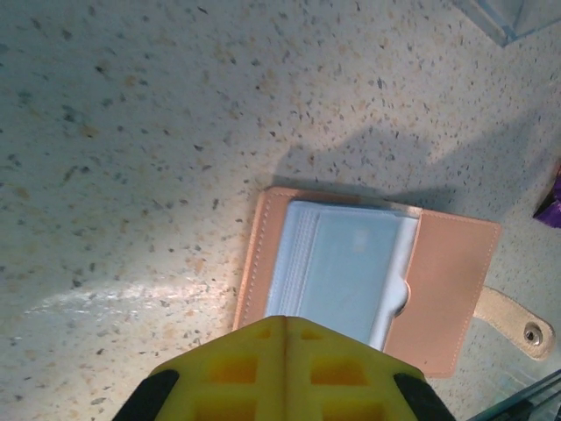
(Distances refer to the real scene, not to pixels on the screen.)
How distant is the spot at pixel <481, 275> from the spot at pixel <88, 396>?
0.210 m.
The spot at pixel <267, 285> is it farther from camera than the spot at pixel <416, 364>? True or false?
False.
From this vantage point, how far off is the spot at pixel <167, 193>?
0.118 m.
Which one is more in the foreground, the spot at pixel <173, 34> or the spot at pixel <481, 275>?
The spot at pixel <173, 34>.
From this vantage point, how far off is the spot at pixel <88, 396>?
0.119 m.
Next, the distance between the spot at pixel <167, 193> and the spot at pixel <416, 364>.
0.182 m.
